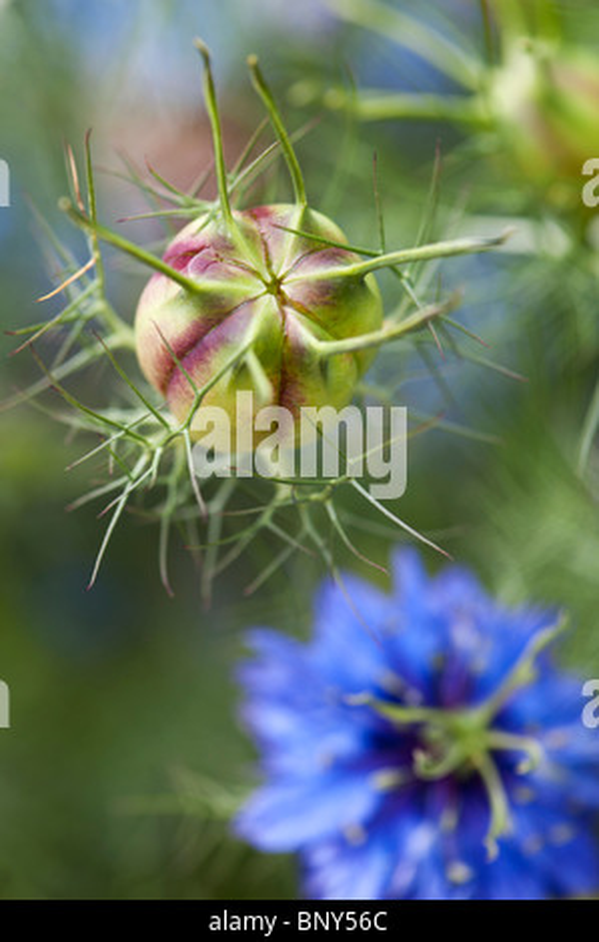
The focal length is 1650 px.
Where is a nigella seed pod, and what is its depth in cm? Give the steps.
Position in the image: (257, 313)
Edge pixels: (137, 343), (375, 283)
Span in the image = √((375 − 137)² + (343 − 283)²) = 245 px
True span ≈ 2.3 cm
Depth = focal length × true span / span in the image = 1650 × 2.3 / 245 = 15.5 cm
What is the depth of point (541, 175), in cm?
22.7
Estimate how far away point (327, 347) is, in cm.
15.1
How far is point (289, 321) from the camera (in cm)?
15.2
